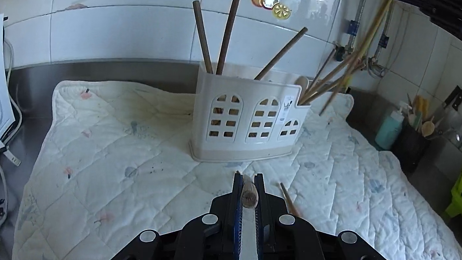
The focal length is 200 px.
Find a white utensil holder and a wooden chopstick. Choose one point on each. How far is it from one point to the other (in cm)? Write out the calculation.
White utensil holder: pixel (244, 118), depth: about 29.4 cm
Wooden chopstick: pixel (226, 37), depth: about 21.9 cm
Difference across the image: about 9.5 cm
Depth difference = 29.4 - 21.9 = 7.5 cm
Distance = sqrt(difference across the image^2 + depth difference^2) = sqrt(9.5^2 + 7.5^2) = 12.1 cm
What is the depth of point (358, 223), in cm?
26.2
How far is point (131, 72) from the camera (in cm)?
32.9
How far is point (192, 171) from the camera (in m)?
0.288
